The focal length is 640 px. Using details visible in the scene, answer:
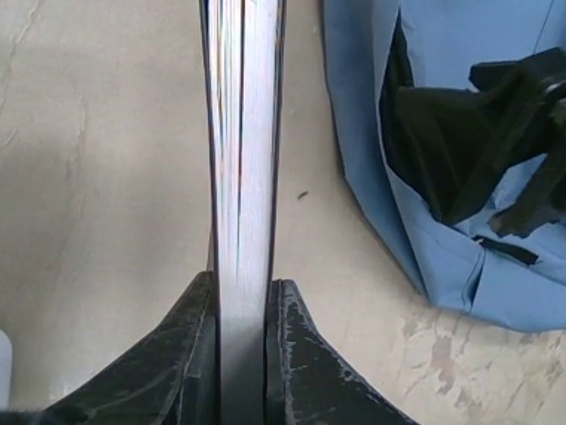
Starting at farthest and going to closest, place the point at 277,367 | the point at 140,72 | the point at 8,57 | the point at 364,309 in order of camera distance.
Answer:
the point at 364,309 → the point at 140,72 → the point at 8,57 → the point at 277,367

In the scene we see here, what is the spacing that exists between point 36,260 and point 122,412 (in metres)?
0.254

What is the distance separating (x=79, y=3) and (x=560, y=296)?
0.414m

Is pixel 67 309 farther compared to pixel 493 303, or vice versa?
pixel 493 303

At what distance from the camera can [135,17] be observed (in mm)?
329

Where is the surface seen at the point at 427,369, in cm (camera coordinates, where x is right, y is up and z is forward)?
(11.1, -12.0, 50.1)

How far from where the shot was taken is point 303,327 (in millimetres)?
108

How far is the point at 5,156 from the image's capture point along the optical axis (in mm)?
294

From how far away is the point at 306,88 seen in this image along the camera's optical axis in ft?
1.333

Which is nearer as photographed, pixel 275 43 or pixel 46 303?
pixel 275 43

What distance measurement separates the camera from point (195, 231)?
36.1 cm

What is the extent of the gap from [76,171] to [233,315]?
22.9cm

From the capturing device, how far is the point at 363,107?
15.63 inches

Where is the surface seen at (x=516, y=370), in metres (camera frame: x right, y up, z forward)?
(0.210, -0.142, 0.583)

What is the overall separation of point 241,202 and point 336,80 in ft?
1.022

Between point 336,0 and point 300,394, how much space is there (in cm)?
33.8

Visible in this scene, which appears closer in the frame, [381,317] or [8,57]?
[8,57]

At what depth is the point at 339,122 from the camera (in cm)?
41.1

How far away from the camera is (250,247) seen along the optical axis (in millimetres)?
112

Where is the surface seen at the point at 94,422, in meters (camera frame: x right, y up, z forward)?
(-0.020, -0.022, 0.068)

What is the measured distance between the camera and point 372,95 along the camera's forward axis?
38.7 cm

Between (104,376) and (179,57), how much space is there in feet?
0.933

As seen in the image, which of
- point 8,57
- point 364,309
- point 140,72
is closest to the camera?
point 8,57
